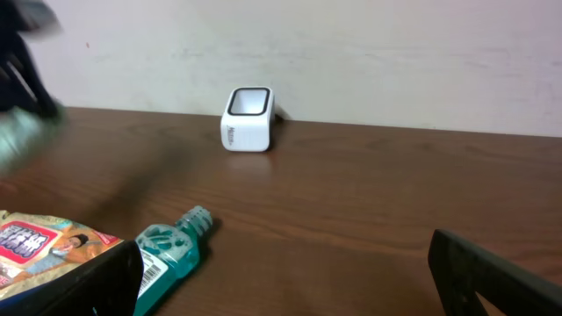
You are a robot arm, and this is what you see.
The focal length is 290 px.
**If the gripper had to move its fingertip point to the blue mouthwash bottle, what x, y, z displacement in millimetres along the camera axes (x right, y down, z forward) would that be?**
-111, 51, 188

